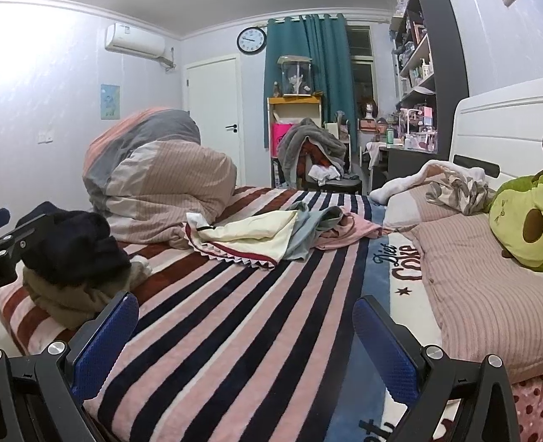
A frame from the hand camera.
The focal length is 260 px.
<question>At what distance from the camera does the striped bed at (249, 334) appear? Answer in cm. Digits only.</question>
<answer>40.6</answer>
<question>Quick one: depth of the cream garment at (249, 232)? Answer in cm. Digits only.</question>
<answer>74.7</answer>
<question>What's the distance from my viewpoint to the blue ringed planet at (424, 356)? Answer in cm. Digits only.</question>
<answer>Not found</answer>
